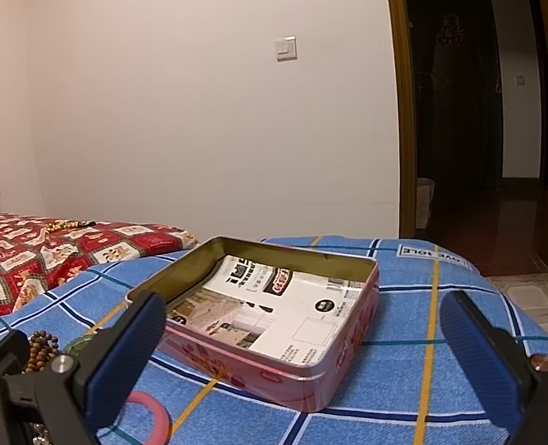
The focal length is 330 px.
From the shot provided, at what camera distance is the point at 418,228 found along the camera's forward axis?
1899 mm

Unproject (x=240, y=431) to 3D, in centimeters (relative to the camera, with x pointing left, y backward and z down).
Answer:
(2.4, -18.4, 13.7)

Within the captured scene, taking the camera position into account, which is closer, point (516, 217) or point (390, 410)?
point (390, 410)

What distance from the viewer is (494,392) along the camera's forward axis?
0.201ft

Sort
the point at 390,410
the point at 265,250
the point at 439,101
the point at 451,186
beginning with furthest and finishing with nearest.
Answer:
1. the point at 451,186
2. the point at 439,101
3. the point at 265,250
4. the point at 390,410

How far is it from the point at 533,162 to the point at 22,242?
3.35 m

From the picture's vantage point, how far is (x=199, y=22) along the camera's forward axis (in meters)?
1.25

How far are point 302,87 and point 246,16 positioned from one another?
15.84 inches

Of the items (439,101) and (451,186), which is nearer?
(439,101)

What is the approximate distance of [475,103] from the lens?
2.23 metres

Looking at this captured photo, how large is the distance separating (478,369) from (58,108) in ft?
7.46

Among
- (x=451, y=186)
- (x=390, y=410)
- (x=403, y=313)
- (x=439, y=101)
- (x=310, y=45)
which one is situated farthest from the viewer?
(x=451, y=186)

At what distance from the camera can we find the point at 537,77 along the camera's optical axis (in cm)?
193.6

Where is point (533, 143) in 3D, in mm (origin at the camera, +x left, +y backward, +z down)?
(-2261, -2165, -663)

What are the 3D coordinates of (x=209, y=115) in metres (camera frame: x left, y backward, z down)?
(0.293, -1.389, -0.468)

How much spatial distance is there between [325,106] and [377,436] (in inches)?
48.12

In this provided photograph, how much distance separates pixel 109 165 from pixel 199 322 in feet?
5.46

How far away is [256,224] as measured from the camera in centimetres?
150.7

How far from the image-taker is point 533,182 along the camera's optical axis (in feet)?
7.50

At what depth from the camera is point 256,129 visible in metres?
1.35

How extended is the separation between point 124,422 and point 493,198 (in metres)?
2.83

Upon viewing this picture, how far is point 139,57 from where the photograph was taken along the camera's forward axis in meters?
1.39
